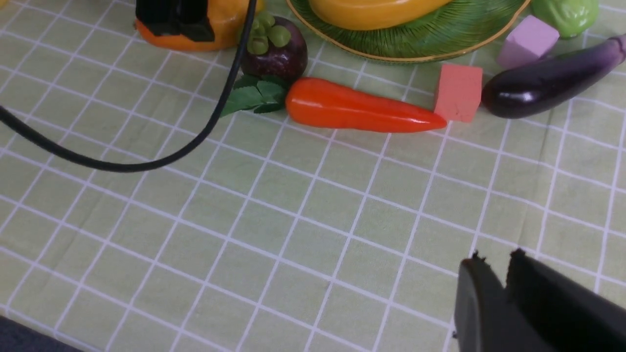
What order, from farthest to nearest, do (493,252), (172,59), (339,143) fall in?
(172,59) → (339,143) → (493,252)

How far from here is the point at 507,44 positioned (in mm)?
408

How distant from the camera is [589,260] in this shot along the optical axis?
0.350 meters

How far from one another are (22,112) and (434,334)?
1.454ft

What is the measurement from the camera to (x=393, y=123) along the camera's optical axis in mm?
394

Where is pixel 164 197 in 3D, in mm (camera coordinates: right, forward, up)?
(-142, 400, -12)

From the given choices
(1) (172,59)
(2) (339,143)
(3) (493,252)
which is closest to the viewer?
(3) (493,252)

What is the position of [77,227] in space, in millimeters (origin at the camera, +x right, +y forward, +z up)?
(-216, 394, -38)

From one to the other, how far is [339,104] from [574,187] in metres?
0.211

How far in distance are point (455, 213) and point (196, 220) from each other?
0.731ft

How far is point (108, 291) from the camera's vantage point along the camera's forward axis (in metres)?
0.369

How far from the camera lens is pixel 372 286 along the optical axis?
35.4cm

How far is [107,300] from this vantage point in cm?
36.5

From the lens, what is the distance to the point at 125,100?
1.466ft

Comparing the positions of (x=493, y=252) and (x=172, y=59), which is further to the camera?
(x=172, y=59)

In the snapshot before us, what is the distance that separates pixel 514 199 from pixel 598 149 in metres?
0.091

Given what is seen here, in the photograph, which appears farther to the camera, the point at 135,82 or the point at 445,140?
the point at 135,82

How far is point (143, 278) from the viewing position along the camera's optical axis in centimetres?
37.1

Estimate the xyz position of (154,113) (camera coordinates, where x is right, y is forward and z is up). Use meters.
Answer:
(-0.165, 0.438, 0.070)

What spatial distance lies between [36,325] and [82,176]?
0.439ft

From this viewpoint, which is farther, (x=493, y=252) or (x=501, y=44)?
(x=501, y=44)

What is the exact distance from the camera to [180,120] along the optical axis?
432 mm

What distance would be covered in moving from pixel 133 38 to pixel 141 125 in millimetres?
113
